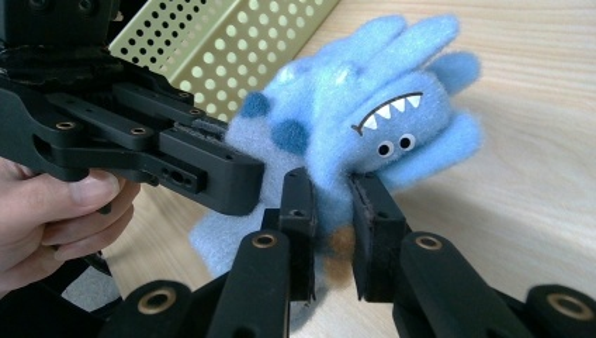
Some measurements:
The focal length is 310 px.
[request] Depth-wise, which is further back, the point at x=180, y=116 or the point at x=205, y=95?
[reply] It would be the point at x=205, y=95.
[request] how far away is the point at x=388, y=147 from the point at x=205, y=95
(Unit: cm)
[reply] Around 21.2 centimeters.
[request] Depth check: which is nearer the camera, the point at x=388, y=147 or the point at x=149, y=200?
[reply] The point at x=388, y=147, it seems.
[request] What's the distance to the point at x=398, y=35 from the camera position in cm?
[reply] The depth is 9.6 centimeters.
[request] I want to know how far the point at x=297, y=251 is from the camera. (Unit: cm)
[reply] The point at x=297, y=251 sits about 7.1 centimeters away.
